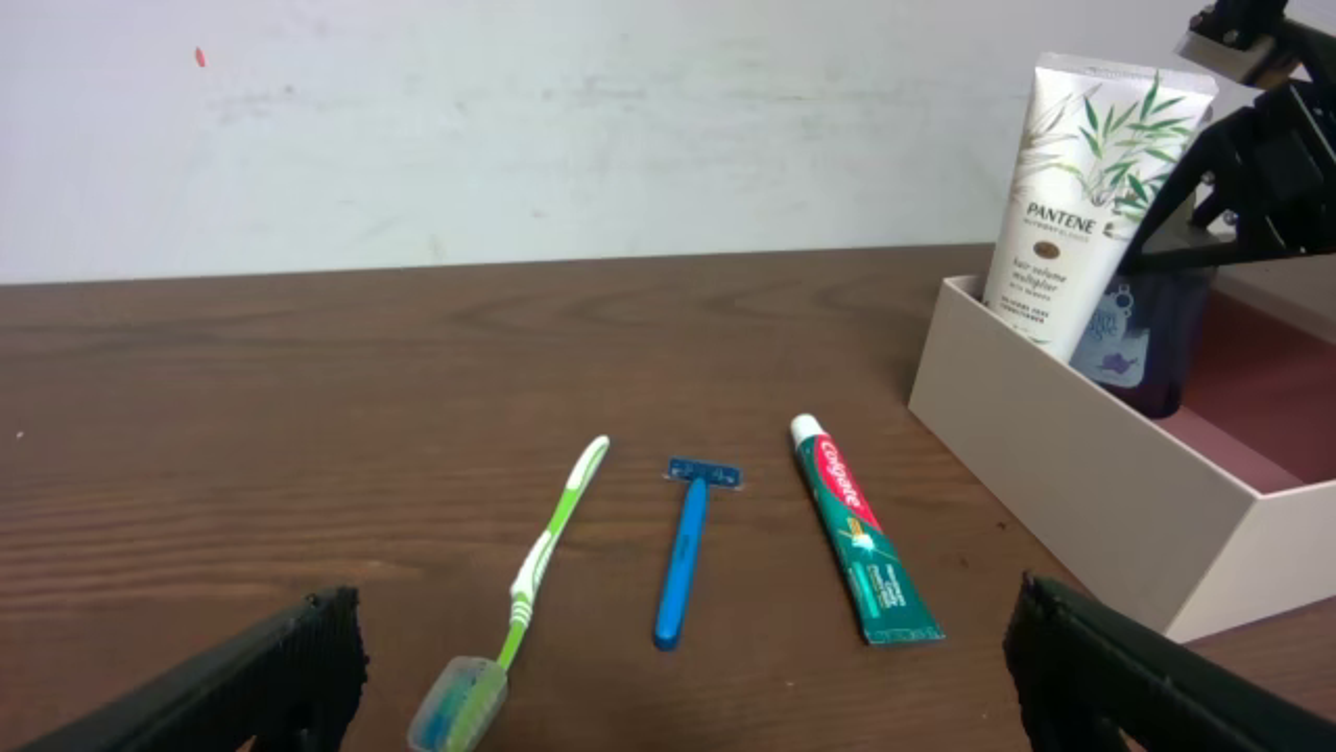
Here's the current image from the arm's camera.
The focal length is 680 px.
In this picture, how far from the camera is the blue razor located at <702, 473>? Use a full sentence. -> Judging by eye, the blue razor located at <702, 473> is 0.36 metres from the camera.
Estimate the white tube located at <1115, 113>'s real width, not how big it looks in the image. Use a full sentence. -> From the image, the width of the white tube located at <1115, 113> is estimated at 0.06 metres.
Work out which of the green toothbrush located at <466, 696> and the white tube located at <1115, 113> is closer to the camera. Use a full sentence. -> Between the white tube located at <1115, 113> and the green toothbrush located at <466, 696>, the nearer to the camera turns out to be the green toothbrush.
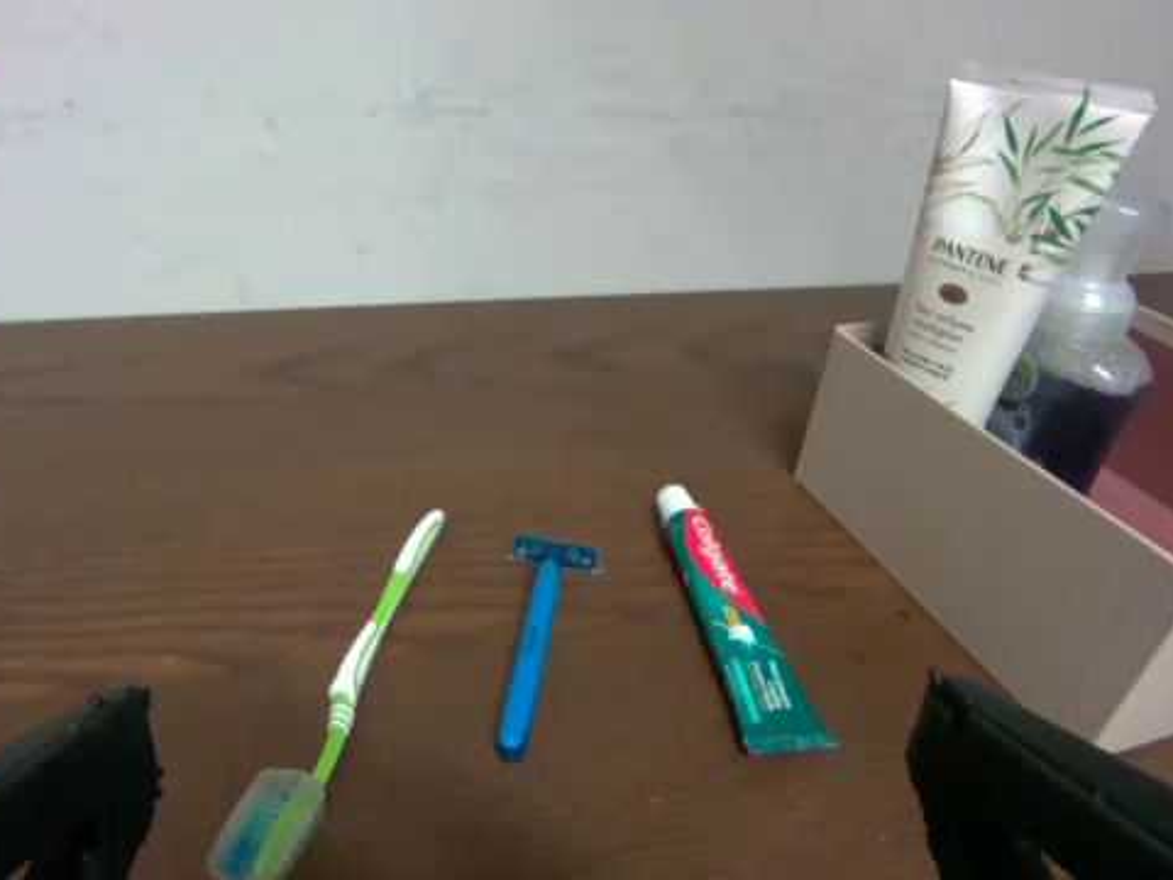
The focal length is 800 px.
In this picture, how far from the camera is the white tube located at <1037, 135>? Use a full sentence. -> Judging by eye, the white tube located at <1037, 135> is 0.29 metres from the camera.
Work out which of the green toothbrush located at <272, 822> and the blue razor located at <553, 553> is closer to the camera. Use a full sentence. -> Between the blue razor located at <553, 553> and the green toothbrush located at <272, 822>, the nearer to the camera turns out to be the green toothbrush.
